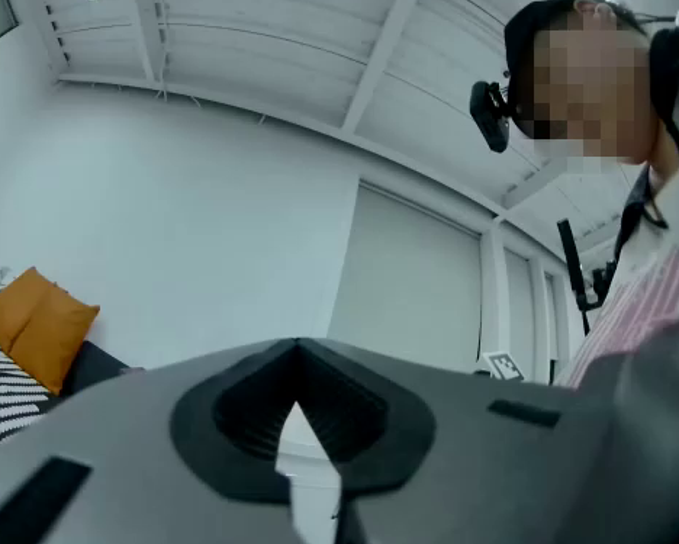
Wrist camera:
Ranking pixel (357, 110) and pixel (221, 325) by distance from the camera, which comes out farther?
pixel (357, 110)

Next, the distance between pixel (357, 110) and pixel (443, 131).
0.76m

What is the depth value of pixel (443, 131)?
1.55m

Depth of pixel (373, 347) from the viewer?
1.52m

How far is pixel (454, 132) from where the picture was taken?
1.54m

